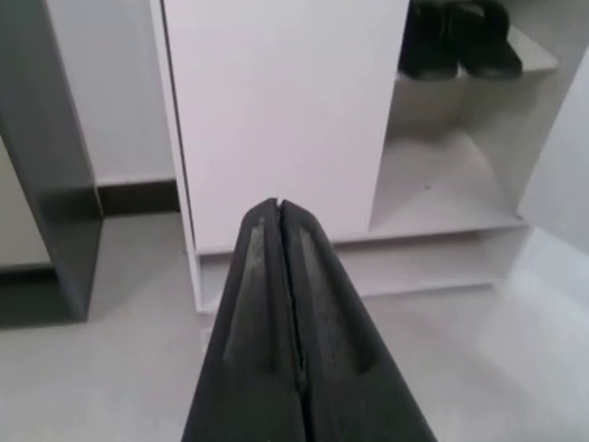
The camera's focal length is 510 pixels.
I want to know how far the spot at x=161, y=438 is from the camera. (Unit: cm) ~64.5 centimetres
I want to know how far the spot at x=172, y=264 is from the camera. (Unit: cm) ~85.6 centimetres
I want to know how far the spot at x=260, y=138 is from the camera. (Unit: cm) ~60.0 centimetres
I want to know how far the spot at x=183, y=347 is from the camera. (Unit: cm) ~74.5 centimetres
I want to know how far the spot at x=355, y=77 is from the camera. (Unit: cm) ~57.5 centimetres
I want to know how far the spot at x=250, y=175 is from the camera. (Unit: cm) ~63.1 centimetres
